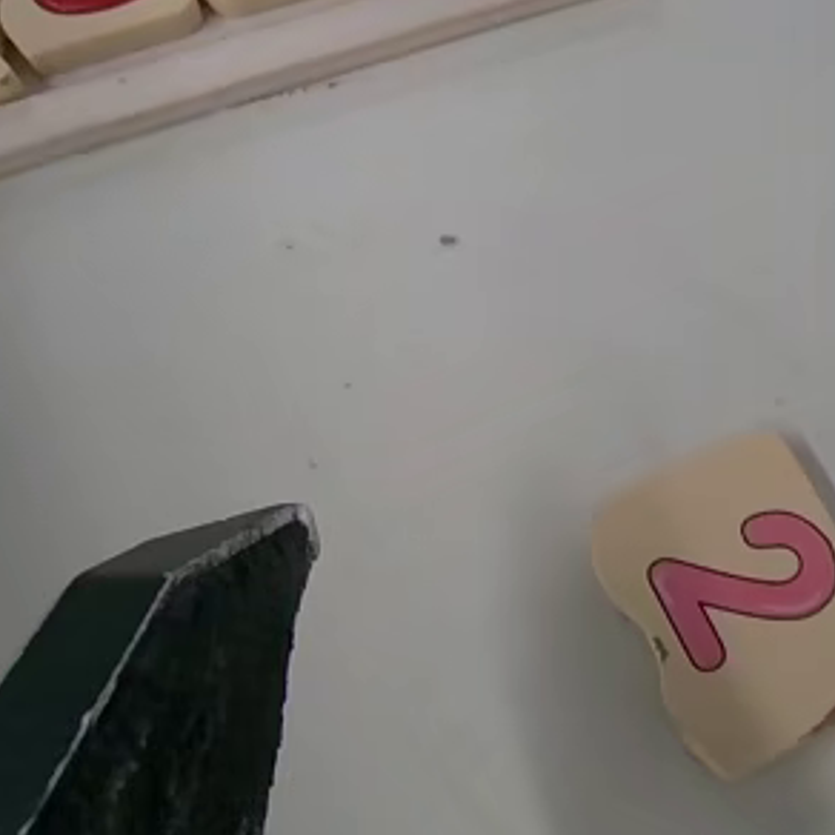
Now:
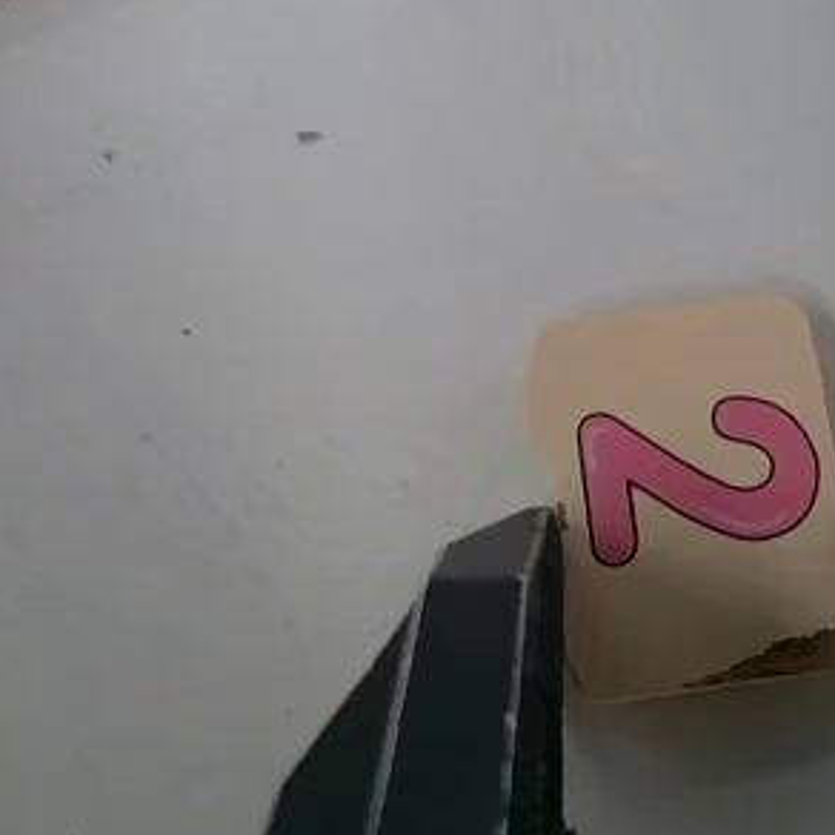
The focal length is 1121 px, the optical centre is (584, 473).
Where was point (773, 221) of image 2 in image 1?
[802, 328]
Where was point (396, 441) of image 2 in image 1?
[505, 477]
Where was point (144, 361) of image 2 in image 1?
[313, 404]
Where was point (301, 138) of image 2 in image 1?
[442, 241]
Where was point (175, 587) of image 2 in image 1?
[332, 577]
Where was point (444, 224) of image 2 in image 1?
[549, 314]
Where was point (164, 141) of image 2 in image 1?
[334, 236]
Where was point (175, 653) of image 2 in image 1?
[330, 626]
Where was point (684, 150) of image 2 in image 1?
[737, 269]
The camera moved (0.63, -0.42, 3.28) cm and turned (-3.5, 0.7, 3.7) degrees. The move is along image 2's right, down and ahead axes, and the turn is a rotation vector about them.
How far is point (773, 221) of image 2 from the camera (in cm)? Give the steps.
Match in image 1: (802, 328)
Lens distortion: small
With the camera's turn undone = (802, 328) rotated by (3.5, -0.7, -3.7) degrees = (778, 245)
Disparity in y = 245 - 221 = 24 px
Pixels from centre = 245 - 473 = -228 px
Depth = (focal length * move down - pixels from centre * move ahead) / disparity = (1121 * (-0.42) - (-228) * 3.28) / 24 = (-470.82 - (-747.84)) / 24 = 277.02 / 24 = 11.5 cm
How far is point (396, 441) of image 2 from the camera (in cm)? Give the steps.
Match in image 1: (505, 477)
Lens distortion: small
With the camera's turn undone = (505, 477) rotated by (3.5, -0.7, -3.7) degrees = (489, 414)
Disparity in x = 489 - 396 = 93 px
Pixels from centre = 489 - 584 = -95 px
Depth = (focal length * move right - pixels from centre * move ahead) / disparity = (1121 * 0.63 - (-95) * 3.28) / 93 = (706.23 - (-311.6)) / 93 = 1017.83 / 93 = 10.9 cm
